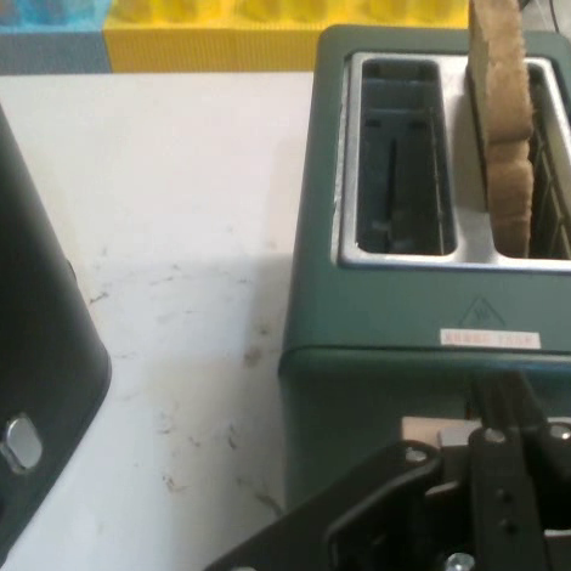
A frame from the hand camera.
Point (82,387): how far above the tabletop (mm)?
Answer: 27
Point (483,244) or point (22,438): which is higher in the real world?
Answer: point (483,244)
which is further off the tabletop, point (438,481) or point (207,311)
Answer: point (438,481)
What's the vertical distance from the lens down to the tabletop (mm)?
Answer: 330
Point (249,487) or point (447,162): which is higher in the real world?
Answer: point (447,162)
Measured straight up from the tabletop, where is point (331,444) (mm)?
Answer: 118
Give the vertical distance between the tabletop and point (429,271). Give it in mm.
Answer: 161
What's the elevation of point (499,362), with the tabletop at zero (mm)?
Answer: 159
